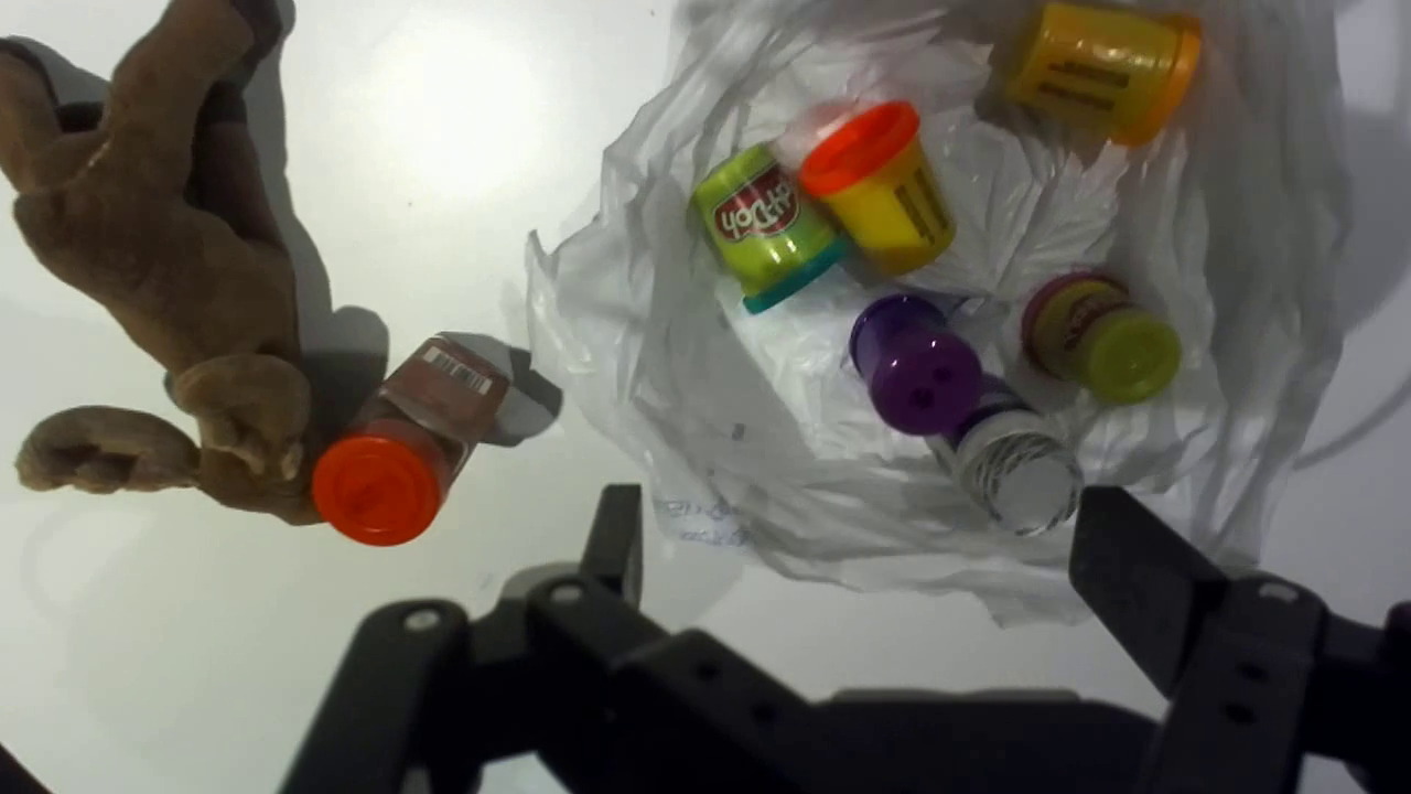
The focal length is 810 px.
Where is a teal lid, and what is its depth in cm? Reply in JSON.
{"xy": [796, 281], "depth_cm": 31.9}
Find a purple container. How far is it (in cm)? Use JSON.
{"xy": [922, 381], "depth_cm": 32.6}
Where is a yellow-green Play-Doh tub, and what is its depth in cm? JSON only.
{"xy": [1103, 335], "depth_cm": 32.7}
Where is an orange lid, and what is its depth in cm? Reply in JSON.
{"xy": [862, 149], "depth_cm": 31.4}
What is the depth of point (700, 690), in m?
0.088
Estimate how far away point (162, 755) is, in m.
0.454
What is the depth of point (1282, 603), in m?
0.113
